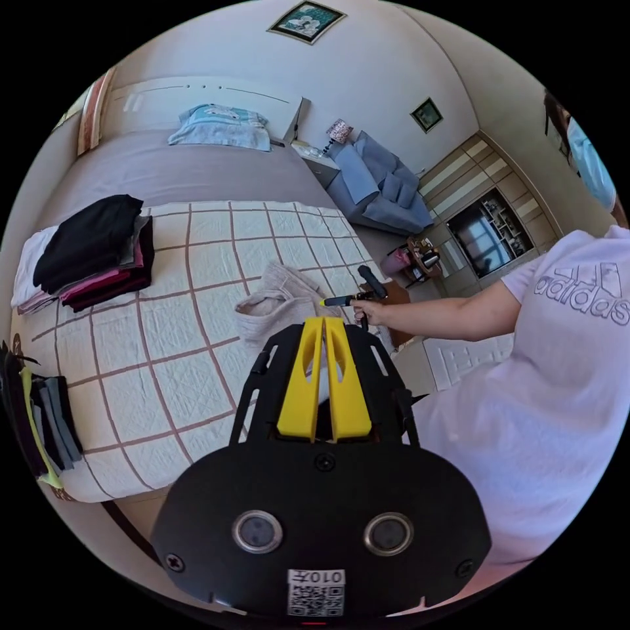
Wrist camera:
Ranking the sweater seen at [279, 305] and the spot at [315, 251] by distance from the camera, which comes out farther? The spot at [315, 251]
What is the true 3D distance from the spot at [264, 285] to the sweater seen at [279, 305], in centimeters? 9 centimetres
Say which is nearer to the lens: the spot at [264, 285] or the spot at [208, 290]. The spot at [208, 290]
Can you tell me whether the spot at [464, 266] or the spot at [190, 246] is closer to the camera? The spot at [190, 246]
